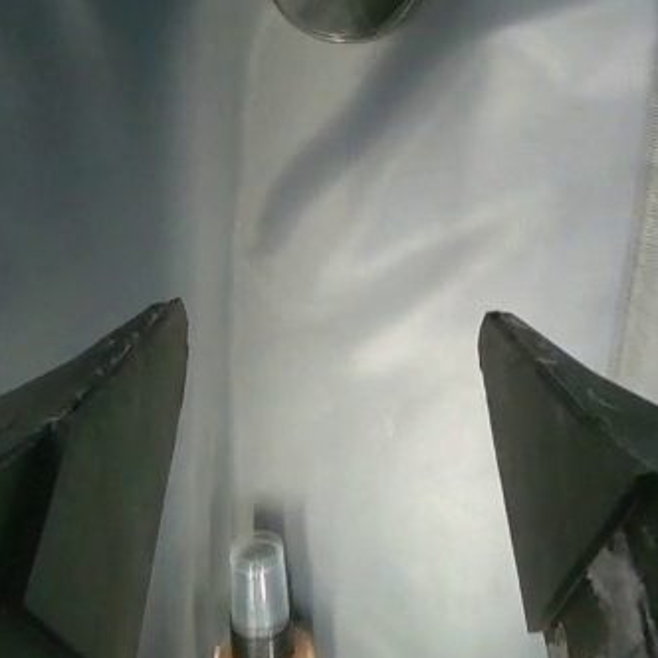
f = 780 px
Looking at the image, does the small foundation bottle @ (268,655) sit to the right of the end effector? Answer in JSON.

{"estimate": false}

